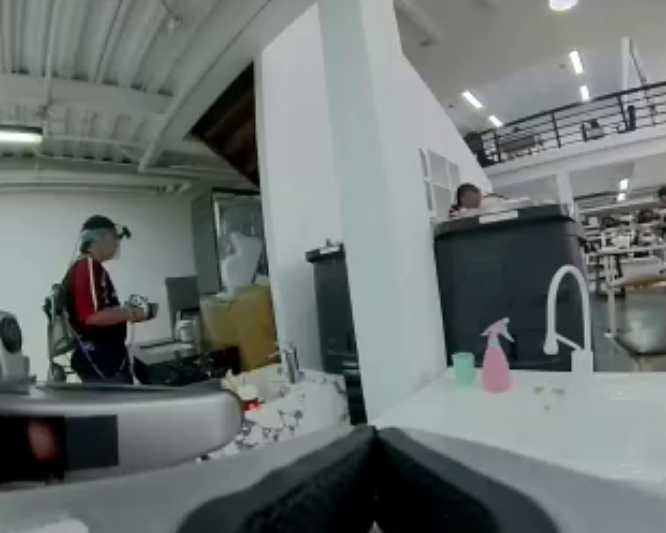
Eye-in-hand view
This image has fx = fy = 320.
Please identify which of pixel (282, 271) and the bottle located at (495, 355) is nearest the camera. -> the bottle located at (495, 355)
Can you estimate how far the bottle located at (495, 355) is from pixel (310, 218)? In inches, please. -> roughly 54.4 in
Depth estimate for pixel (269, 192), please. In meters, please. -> roughly 1.827 m
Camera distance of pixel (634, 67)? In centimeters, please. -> roughly 349.8 cm
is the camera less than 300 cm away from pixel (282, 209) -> yes
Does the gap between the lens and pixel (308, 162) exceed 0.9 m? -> yes
